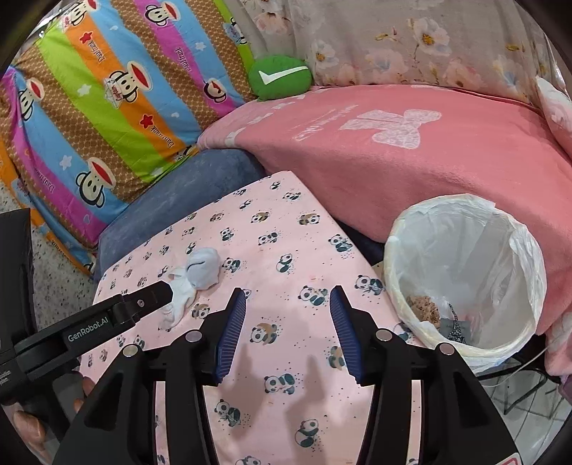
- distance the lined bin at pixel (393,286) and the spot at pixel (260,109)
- ~39.3 inches
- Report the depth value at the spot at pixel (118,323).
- ~3.7 inches
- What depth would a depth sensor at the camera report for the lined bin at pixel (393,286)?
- ~8.7 inches
